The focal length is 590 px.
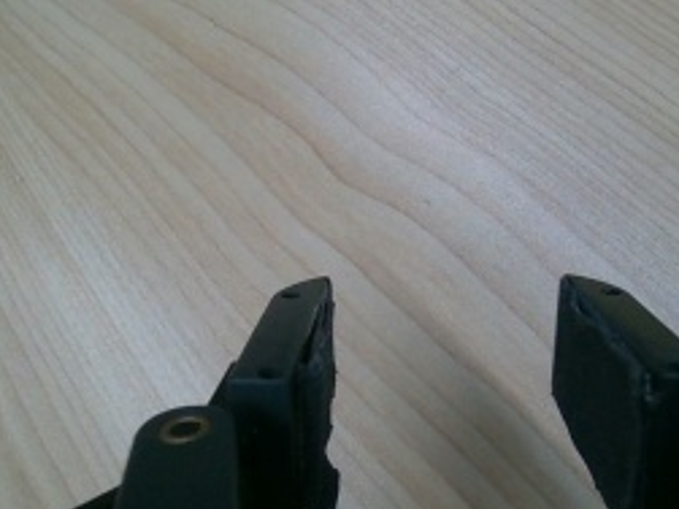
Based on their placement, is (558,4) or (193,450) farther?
(558,4)

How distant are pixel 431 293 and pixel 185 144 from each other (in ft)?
0.274

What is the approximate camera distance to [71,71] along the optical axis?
0.632 ft

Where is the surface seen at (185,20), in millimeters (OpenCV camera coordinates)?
(-47, -73, 191)

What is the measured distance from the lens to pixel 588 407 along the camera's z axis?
82 millimetres

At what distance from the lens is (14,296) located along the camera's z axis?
0.166 m

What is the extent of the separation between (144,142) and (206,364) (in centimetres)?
7.0

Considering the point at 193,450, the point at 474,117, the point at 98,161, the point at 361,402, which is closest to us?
the point at 193,450

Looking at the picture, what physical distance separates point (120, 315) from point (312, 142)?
0.068 metres

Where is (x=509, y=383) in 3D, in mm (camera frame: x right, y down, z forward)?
(39, 29, 130)

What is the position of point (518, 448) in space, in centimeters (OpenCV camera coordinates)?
(3.9, 4.3, 12.5)

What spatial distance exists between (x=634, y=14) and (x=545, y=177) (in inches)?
2.24

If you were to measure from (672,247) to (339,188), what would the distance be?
0.276ft

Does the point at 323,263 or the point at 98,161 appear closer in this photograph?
the point at 323,263

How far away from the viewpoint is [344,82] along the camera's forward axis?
0.170 metres

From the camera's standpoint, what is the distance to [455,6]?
0.172 metres

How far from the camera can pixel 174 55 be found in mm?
187

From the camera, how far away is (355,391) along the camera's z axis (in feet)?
0.449

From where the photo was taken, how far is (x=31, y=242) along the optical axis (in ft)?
0.564

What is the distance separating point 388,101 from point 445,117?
1.7cm

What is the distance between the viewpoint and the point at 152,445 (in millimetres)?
65

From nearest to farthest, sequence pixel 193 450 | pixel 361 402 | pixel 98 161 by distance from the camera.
pixel 193 450
pixel 361 402
pixel 98 161

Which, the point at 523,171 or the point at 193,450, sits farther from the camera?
the point at 523,171
